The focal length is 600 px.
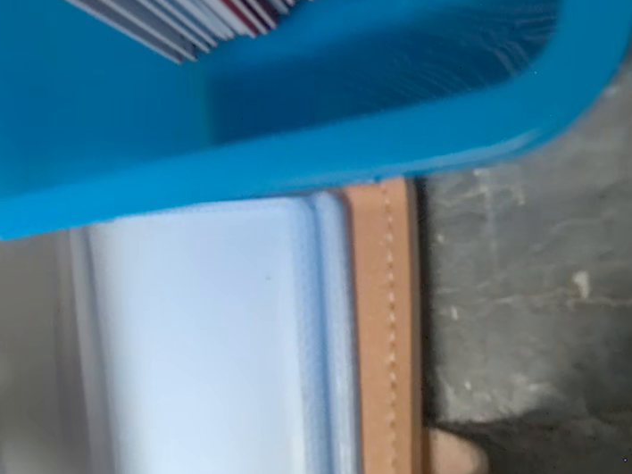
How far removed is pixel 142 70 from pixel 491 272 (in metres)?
0.071

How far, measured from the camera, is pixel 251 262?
4.18 inches

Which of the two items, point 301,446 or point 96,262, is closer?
point 301,446

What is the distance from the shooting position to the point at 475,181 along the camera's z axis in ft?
0.296

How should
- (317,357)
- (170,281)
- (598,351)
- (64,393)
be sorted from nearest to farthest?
(598,351), (317,357), (170,281), (64,393)

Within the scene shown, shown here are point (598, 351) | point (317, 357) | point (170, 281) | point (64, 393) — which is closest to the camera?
point (598, 351)

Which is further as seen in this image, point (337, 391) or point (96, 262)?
point (96, 262)

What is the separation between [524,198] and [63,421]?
11.8cm

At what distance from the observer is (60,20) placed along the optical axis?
0.108 meters

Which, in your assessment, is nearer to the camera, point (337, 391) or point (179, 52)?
point (337, 391)

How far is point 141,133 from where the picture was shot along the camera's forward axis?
0.380ft

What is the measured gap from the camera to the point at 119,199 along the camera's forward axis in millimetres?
78

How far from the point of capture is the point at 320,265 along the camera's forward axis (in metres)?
0.099

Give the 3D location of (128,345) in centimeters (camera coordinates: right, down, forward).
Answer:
(-3.7, 2.1, 13.0)

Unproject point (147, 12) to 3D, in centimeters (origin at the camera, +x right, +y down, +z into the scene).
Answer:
(-2.4, -3.1, 10.0)

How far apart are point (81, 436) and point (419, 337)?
0.295 ft

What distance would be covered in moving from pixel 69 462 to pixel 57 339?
28 millimetres

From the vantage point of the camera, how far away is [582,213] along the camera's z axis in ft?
0.261

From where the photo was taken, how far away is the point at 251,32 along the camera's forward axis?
0.366 ft

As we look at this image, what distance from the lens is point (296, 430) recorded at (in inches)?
4.04

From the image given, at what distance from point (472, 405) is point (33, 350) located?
109mm

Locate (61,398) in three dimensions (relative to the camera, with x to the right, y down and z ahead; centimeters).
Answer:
(-5.7, 3.5, 14.9)
